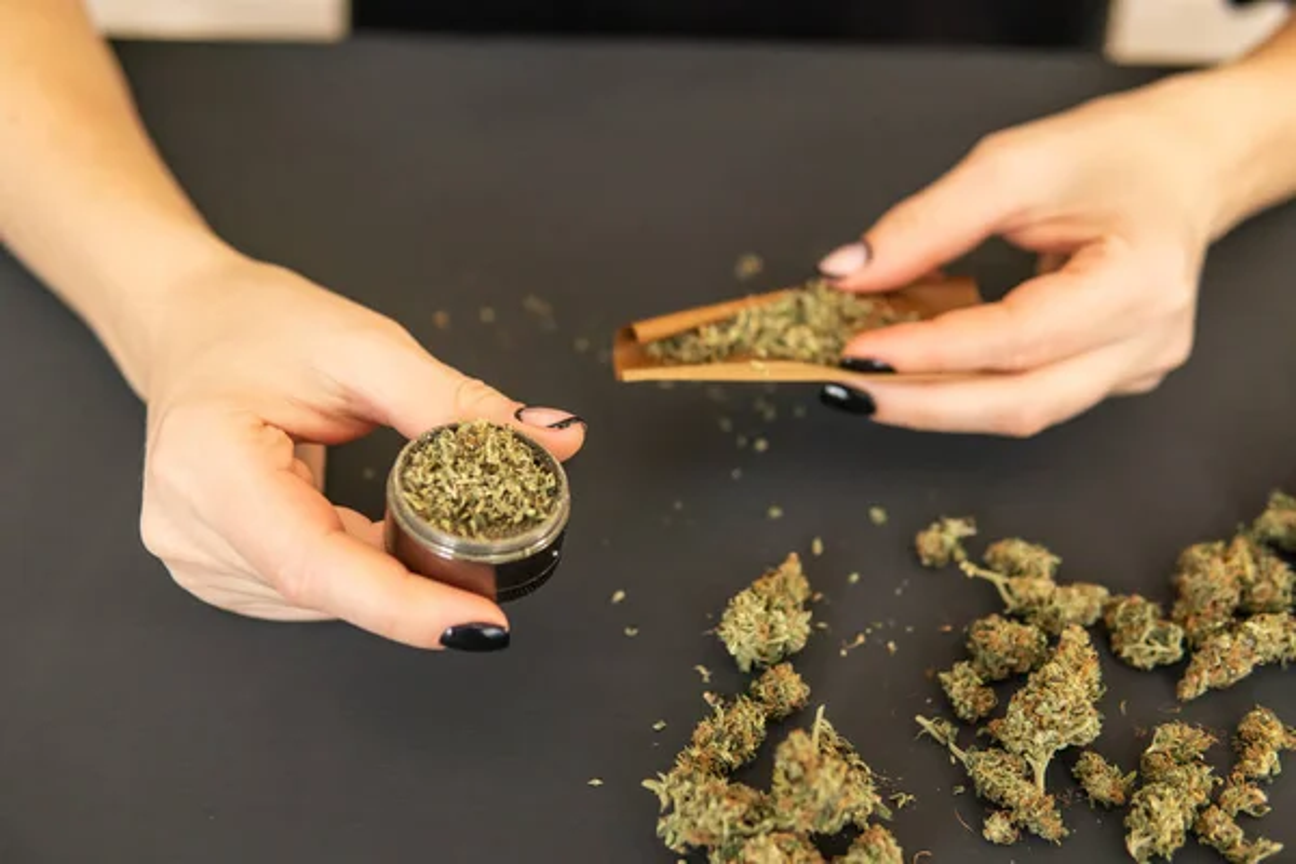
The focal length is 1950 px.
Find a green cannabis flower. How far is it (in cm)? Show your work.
Position in the image: (1055, 705)
Edge pixels: (1024, 759), (1089, 640)
Apparent span = √((1089 - 1024)² + (759 - 640)²) = 136 px
Real span ≈ 3.7 cm
Depth = focal length · real span / apparent span = 1950 · 3.7 / 136 = 53.1 cm
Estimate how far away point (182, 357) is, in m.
0.552
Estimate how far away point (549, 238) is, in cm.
67.1
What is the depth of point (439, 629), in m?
0.505
